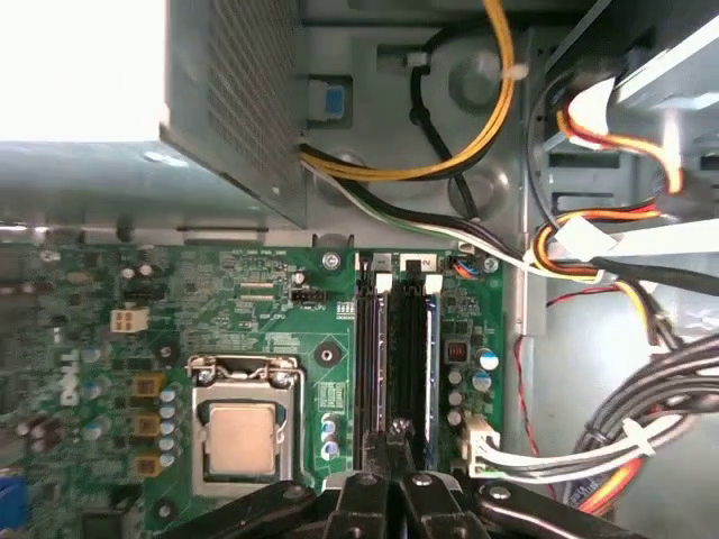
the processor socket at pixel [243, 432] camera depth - 20.2 cm
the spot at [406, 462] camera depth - 13.1 cm
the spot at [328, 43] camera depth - 21.6 cm
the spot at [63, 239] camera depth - 21.2 cm
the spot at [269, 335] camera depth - 20.7 cm
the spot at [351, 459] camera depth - 20.6 cm
